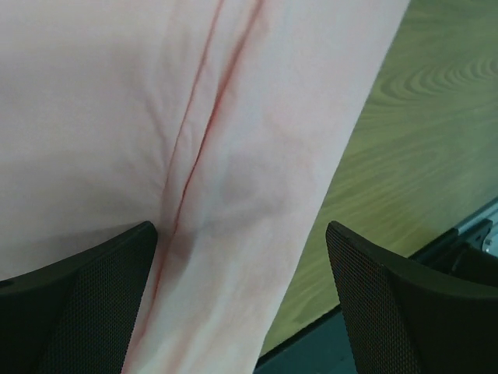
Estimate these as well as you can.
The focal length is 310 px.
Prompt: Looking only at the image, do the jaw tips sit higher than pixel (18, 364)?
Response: Yes.

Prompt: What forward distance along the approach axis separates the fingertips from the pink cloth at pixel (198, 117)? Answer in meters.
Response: The fingertips would come level with the pink cloth at pixel (198, 117) after a forward move of 0.042 m.

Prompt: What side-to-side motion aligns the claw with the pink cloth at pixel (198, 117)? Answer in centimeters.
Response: The horizontal offset in the image from the tool tip to the pink cloth at pixel (198, 117) is 1.9 cm to the left.

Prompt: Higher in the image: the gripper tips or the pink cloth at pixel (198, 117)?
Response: In the image, the pink cloth at pixel (198, 117) appears higher than the gripper tips.

